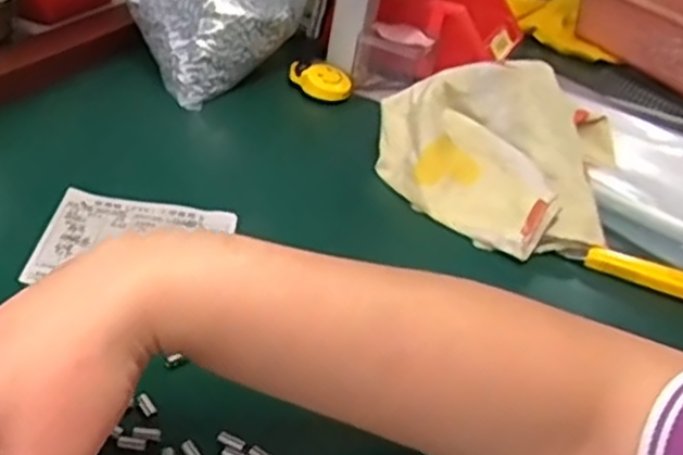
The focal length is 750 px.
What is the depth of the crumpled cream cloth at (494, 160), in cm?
53.2
